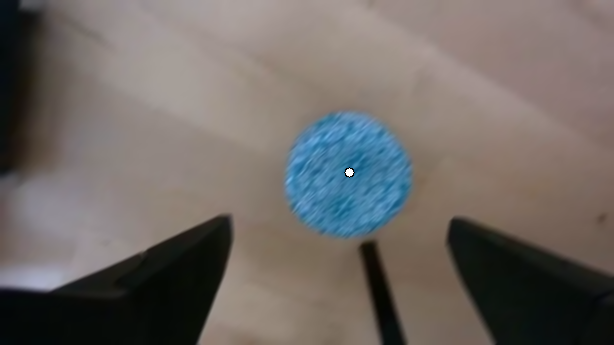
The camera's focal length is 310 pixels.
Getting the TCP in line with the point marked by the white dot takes 0.009 meters to the right and 0.006 meters up.
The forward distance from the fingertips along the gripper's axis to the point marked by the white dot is 0.043 meters.
